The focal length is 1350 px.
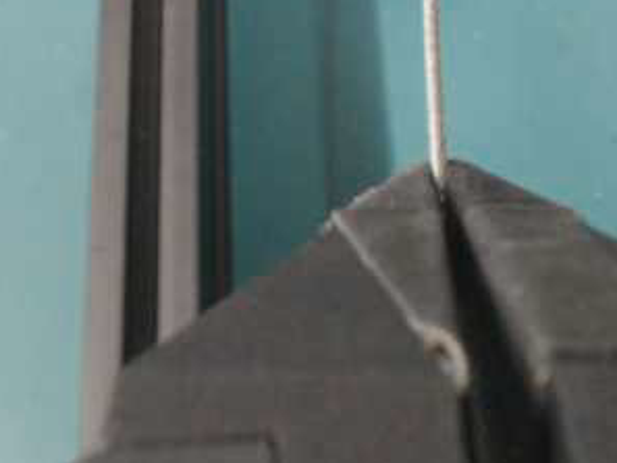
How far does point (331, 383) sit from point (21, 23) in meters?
0.237

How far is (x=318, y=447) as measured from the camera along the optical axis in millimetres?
80

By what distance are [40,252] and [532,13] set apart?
0.111 m

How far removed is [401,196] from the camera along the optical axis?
136mm

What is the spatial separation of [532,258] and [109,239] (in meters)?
0.126

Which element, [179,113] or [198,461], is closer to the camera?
[198,461]

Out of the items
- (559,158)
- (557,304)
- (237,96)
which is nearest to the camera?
(557,304)

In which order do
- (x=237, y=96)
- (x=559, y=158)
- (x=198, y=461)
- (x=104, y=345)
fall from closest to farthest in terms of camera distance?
(x=198, y=461)
(x=104, y=345)
(x=559, y=158)
(x=237, y=96)

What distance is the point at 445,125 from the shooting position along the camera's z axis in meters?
0.265

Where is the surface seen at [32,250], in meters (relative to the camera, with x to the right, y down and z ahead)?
(-0.055, 0.004, 0.274)

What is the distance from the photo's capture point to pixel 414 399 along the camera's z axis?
0.083 metres

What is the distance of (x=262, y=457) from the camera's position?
78mm

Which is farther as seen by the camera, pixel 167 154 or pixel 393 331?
pixel 167 154

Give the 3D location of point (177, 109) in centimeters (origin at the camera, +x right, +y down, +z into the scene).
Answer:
(-2.3, -2.1, 23.4)

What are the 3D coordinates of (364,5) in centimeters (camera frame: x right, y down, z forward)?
(1.2, -4.8, 28.5)

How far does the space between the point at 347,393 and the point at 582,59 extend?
0.192 meters

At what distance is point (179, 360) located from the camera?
0.294ft

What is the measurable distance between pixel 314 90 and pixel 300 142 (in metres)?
0.013

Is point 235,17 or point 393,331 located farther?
point 235,17

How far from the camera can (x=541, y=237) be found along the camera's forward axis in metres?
0.116

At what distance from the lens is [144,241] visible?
0.747ft

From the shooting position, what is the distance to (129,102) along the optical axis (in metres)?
0.238
